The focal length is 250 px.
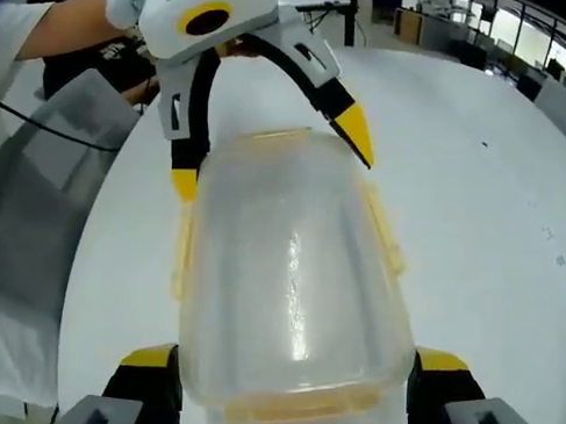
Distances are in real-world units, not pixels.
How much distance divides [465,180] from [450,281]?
0.143 metres

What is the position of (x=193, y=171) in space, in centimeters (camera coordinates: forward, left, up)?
(16.7, 6.4, 3.0)

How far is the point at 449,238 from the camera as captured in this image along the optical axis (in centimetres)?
19.2

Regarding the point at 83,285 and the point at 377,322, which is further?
the point at 83,285

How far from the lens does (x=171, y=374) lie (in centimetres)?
7.6

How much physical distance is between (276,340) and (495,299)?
0.673ft

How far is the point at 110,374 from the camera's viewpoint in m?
0.140

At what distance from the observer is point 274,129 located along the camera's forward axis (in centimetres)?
31.2

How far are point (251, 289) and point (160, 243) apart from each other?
0.158m

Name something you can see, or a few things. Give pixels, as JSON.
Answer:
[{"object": "white table", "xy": [513, 227]}, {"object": "clear plastic container", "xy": [292, 273]}, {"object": "grey apron", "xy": [19, 227]}]

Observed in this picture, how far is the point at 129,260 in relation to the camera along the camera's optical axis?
0.211m

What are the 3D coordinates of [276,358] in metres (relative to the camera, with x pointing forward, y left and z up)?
(0.082, 0.003, -0.055)

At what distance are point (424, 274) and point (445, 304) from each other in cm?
3.2

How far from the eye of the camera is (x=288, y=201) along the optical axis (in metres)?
0.130

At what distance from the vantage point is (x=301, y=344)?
0.277ft

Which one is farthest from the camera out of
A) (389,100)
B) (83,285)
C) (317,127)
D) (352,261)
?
(389,100)

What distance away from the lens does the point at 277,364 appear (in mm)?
80

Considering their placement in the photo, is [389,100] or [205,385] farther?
[389,100]
